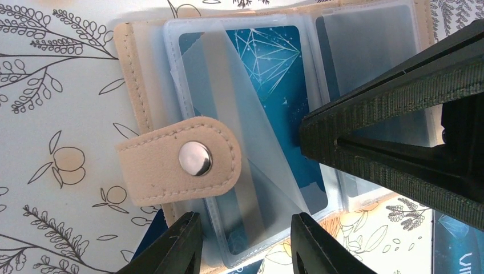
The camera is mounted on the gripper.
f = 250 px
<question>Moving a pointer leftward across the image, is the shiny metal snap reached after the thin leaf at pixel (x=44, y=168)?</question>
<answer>no</answer>
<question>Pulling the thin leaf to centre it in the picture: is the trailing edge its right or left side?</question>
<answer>left</answer>
